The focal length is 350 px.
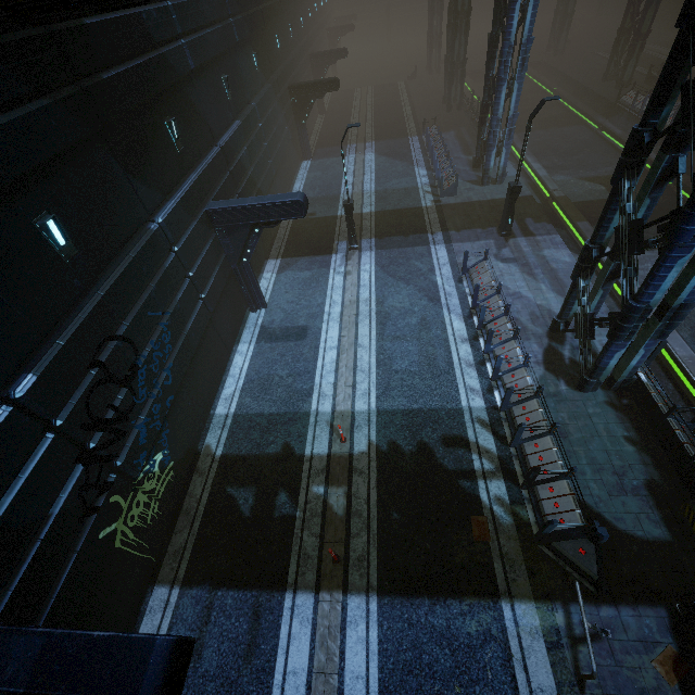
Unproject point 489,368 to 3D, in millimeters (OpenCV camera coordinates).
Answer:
(4935, 737, 12102)

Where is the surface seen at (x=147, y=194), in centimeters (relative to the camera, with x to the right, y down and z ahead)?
(-560, -427, 972)

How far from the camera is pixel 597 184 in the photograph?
21594mm

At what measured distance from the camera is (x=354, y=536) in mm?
9164

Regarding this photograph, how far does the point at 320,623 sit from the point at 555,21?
57975 millimetres

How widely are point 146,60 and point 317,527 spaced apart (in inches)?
540

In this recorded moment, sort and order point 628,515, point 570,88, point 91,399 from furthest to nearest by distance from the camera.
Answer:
point 570,88
point 628,515
point 91,399

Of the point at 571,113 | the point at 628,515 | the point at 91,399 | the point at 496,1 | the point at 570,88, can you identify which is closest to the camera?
the point at 91,399

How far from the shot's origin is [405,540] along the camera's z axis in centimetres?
895

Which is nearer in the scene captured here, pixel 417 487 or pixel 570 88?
pixel 417 487

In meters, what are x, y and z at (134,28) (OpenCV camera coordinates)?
(-5.67, -8.47, 9.23)

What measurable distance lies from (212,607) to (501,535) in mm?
7365

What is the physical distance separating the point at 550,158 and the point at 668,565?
26107mm

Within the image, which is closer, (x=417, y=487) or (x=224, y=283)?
(x=417, y=487)

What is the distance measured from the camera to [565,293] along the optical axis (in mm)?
14094

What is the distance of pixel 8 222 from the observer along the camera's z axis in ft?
20.1

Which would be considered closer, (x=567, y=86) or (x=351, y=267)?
(x=351, y=267)

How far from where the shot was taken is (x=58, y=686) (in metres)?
4.01

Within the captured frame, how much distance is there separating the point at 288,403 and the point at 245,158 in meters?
11.9

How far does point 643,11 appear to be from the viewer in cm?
2577

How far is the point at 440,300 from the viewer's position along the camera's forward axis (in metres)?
14.8

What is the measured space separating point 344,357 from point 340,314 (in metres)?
2.56

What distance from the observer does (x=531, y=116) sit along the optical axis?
13.7 metres
